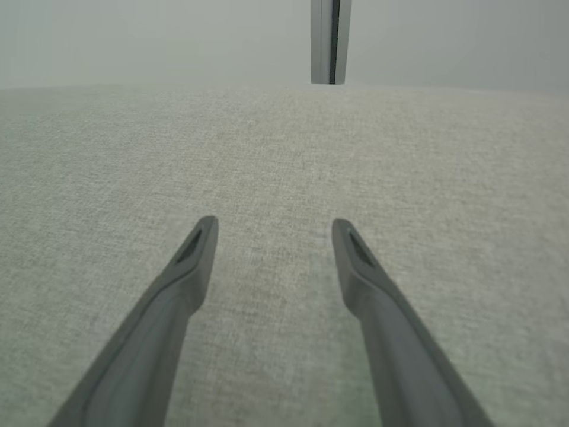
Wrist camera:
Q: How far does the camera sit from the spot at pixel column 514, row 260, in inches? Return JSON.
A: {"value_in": 4.5}
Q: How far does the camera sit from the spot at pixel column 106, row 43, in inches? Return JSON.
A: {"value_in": 23.5}
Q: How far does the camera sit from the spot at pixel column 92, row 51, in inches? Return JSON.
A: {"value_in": 24.3}
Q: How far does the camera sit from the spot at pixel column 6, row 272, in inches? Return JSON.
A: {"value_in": 4.9}
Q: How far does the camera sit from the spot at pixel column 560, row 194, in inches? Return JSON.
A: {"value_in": 5.5}
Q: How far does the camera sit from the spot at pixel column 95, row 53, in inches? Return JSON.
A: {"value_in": 24.3}
